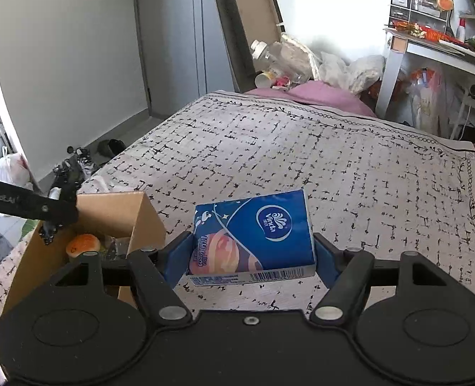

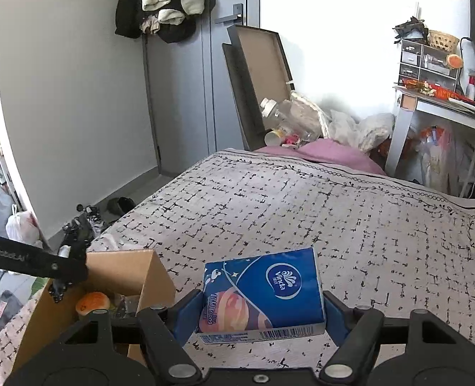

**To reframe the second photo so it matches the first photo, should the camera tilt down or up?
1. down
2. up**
1

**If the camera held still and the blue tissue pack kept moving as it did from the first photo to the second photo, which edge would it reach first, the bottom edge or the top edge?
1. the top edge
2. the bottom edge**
2

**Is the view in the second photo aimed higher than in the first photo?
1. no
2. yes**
2

